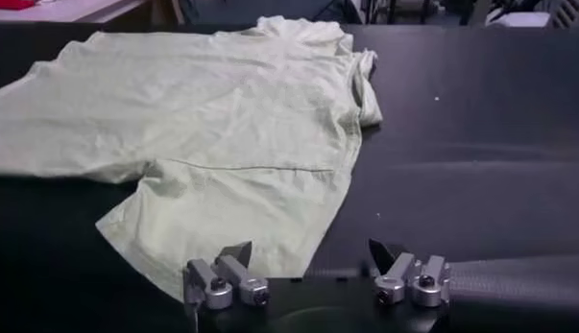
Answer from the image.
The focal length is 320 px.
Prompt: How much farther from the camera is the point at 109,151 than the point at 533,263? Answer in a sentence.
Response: That's about 126 millimeters.

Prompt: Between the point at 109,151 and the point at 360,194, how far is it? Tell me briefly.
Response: roughly 272 millimeters

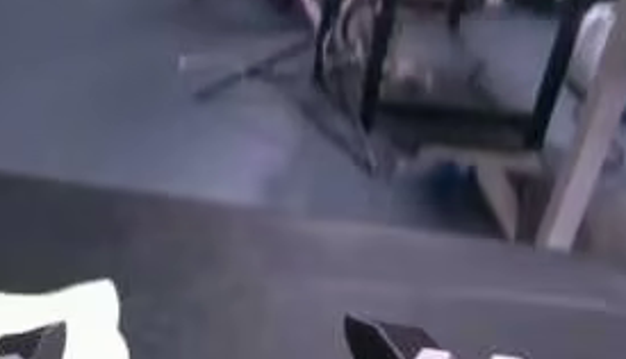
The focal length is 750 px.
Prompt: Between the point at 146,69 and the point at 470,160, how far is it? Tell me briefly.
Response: roughly 1079 millimeters

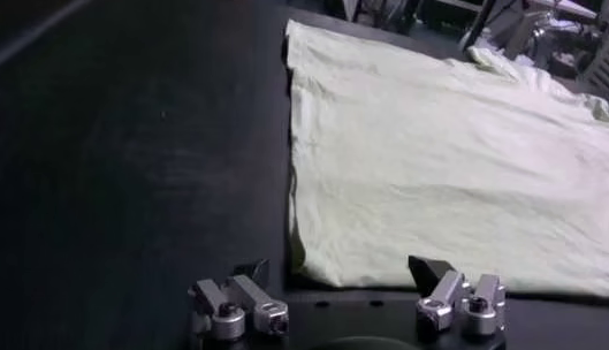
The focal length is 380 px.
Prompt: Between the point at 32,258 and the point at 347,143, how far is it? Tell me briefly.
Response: roughly 243 millimeters

